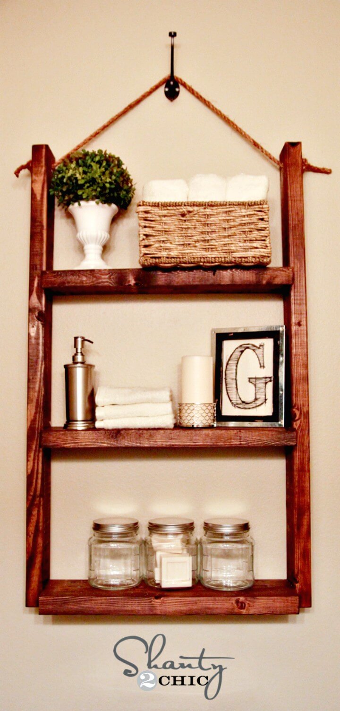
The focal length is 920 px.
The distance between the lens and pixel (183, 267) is 1.77 metres.
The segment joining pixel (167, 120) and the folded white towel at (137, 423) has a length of 0.66 metres.
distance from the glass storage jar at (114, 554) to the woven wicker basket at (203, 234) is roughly 0.65 metres
